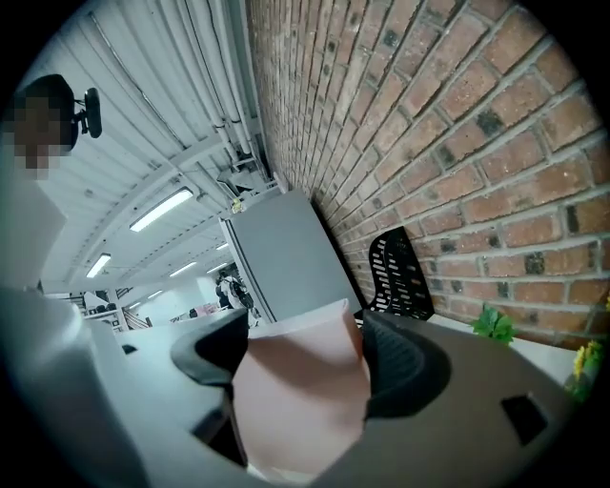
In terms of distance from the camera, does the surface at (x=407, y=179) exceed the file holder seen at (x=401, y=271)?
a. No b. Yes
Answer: a. No
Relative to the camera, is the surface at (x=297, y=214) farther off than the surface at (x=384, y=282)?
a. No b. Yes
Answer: b. Yes
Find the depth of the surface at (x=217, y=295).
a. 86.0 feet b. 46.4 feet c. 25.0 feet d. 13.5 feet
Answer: d. 13.5 feet
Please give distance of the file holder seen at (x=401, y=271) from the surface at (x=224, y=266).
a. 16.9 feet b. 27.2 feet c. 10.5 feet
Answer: a. 16.9 feet
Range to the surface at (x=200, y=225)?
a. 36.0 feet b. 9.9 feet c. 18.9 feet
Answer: b. 9.9 feet
